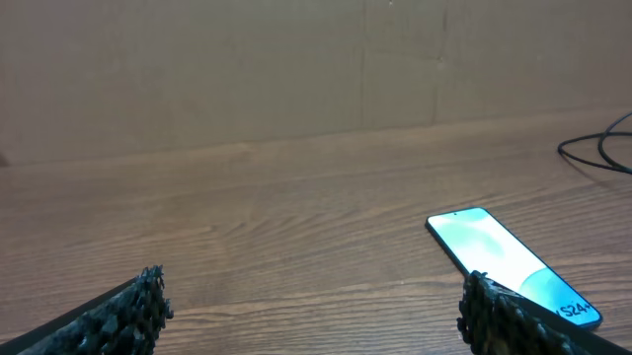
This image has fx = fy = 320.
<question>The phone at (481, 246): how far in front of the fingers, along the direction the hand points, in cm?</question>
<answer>Moving straight along its axis, the tool tip reaches the level of the phone at (481, 246) after 19 cm.</answer>
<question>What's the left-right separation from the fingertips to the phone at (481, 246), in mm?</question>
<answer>The lateral move that lines the hand up with the phone at (481, 246) is 168 mm to the right.</answer>
